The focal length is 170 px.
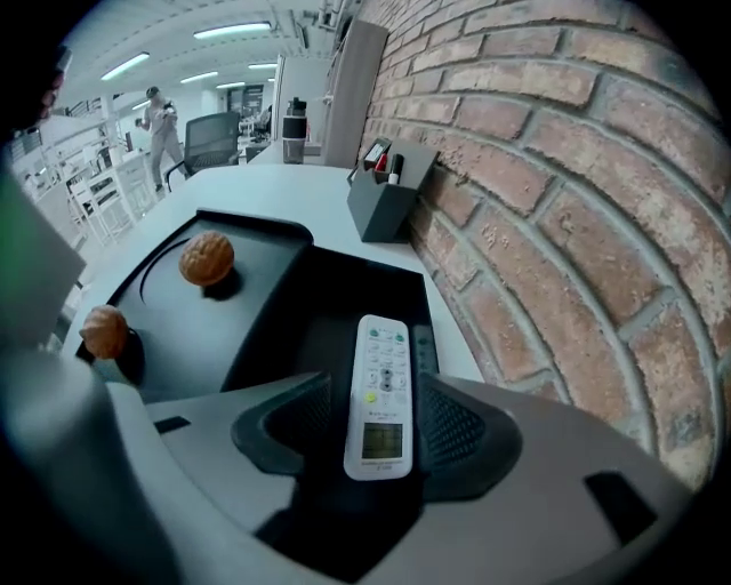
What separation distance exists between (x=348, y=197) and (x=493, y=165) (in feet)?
0.950

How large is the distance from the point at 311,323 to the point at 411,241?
233 millimetres

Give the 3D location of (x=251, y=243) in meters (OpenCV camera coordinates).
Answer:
(-0.100, -0.042, 0.130)

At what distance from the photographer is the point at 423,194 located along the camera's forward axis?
266 mm

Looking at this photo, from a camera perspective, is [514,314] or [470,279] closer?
[514,314]

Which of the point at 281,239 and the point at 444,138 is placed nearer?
the point at 281,239

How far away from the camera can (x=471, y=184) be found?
0.173 m

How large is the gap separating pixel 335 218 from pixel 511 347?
0.332 m

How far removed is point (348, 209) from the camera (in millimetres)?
346

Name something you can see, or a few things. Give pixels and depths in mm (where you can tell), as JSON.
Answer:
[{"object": "white remote control", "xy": [380, 393]}, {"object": "black storage tray", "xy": [274, 307], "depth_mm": 109}]

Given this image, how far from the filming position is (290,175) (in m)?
0.435

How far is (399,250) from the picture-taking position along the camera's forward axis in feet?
0.953

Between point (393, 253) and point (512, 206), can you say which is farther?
point (393, 253)

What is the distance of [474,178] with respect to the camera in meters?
0.167

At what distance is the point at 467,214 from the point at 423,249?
101 mm

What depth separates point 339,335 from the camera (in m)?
0.171

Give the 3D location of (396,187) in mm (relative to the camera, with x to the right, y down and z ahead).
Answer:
(40, -148, 221)

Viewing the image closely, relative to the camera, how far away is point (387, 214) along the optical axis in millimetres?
253
